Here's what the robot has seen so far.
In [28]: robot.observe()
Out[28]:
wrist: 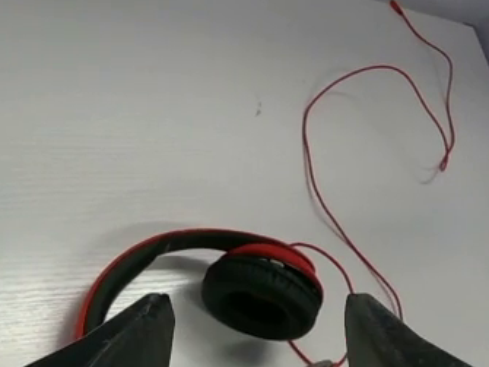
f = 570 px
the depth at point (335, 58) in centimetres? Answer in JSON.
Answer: {"value_cm": 66.9}
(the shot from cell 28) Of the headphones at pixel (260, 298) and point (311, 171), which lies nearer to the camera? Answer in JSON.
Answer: {"value": "headphones at pixel (260, 298)"}
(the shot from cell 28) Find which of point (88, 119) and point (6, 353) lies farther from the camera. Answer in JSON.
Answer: {"value": "point (88, 119)"}
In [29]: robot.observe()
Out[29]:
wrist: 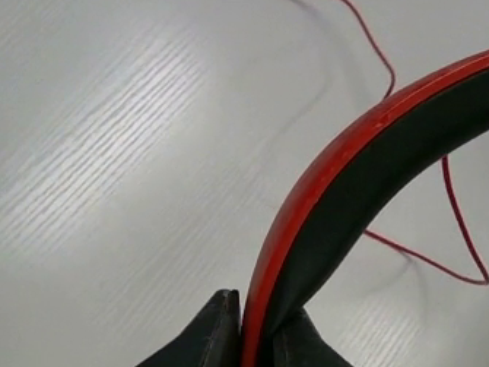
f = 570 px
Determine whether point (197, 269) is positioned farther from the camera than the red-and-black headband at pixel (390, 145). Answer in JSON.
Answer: {"value": true}
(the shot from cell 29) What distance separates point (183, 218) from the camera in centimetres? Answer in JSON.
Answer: {"value_cm": 39.8}
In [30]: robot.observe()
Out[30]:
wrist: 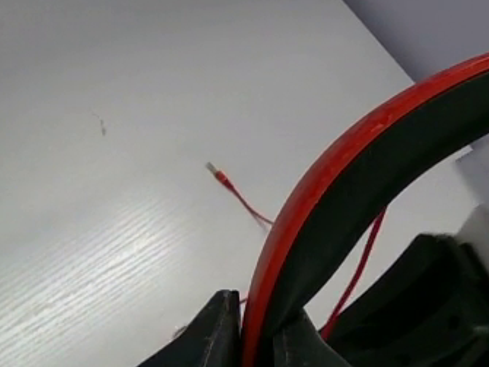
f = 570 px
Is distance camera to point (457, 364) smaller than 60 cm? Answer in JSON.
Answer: {"value": true}
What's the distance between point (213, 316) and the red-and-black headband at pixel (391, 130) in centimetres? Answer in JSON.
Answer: {"value_cm": 5.3}
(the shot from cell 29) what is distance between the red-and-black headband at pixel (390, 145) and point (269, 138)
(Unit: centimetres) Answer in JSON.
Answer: {"value_cm": 31.9}
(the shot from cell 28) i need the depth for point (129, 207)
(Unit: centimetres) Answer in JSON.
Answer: {"value_cm": 45.4}
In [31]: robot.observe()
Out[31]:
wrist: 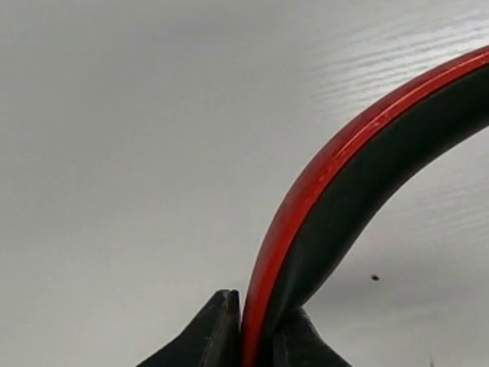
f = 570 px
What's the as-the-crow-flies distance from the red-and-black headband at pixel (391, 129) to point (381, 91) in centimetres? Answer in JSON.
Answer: {"value_cm": 24.4}
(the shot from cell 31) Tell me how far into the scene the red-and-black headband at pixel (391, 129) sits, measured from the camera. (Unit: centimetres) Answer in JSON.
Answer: {"value_cm": 11.3}
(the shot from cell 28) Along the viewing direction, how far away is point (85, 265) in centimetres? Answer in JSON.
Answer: {"value_cm": 41.5}
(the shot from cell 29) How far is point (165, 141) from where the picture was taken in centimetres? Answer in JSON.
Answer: {"value_cm": 41.1}
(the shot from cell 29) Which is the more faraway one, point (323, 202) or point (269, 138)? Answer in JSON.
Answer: {"value": "point (269, 138)"}
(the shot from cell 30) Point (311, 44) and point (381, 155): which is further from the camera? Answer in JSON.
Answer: {"value": "point (311, 44)"}
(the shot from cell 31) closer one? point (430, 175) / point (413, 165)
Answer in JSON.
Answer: {"value": "point (413, 165)"}
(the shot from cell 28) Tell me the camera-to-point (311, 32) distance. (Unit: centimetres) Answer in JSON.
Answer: {"value_cm": 66.9}
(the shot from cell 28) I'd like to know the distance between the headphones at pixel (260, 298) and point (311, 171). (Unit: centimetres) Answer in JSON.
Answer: {"value_cm": 18.3}
